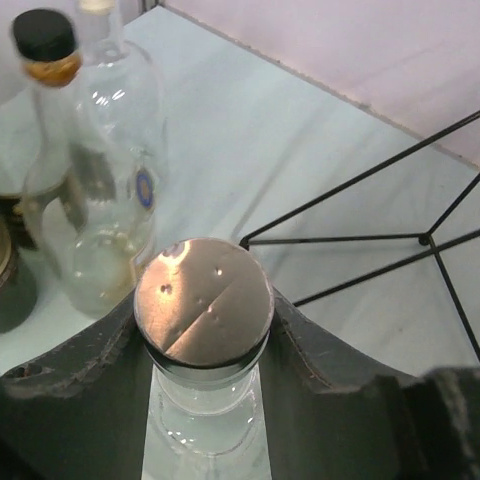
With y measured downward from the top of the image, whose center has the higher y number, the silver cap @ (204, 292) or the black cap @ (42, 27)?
the silver cap
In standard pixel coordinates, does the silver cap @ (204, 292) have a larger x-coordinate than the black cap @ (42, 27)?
yes
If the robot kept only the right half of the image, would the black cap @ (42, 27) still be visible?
no
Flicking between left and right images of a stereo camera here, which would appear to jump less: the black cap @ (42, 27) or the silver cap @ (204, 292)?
the black cap
